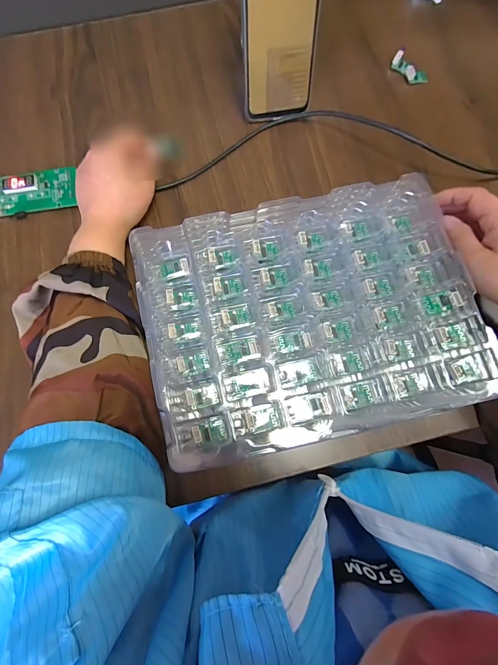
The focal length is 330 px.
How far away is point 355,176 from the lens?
0.39 metres

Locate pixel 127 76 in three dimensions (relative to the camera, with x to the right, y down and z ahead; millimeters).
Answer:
(-151, -313, 404)

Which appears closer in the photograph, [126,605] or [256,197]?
[126,605]

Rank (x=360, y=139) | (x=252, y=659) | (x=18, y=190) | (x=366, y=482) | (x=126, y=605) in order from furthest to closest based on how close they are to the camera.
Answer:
1. (x=360, y=139)
2. (x=18, y=190)
3. (x=366, y=482)
4. (x=126, y=605)
5. (x=252, y=659)

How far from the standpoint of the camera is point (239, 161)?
0.39 m

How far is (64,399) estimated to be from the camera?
0.24 meters

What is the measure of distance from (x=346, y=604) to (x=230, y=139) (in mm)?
435

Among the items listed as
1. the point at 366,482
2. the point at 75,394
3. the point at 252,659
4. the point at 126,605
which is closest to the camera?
the point at 252,659

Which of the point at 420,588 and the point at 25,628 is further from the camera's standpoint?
the point at 420,588

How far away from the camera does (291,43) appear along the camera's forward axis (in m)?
0.35

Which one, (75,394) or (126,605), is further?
(75,394)

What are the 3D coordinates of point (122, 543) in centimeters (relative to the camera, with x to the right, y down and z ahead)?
(-7.0, 11.7, 17.6)

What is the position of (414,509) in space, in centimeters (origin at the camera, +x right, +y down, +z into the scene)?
(11.8, 12.8, 24.8)

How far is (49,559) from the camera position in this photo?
0.570 ft

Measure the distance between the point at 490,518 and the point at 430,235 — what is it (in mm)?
232

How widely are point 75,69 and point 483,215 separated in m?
0.48

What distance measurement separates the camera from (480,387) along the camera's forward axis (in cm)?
28.2

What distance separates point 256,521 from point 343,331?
0.17 meters

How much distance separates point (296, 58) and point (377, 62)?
13.6cm

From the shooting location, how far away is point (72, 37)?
0.41 m

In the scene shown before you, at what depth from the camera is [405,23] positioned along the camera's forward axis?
45.4cm

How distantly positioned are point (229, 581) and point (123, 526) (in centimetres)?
6.9

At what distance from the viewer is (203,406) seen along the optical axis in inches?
10.89
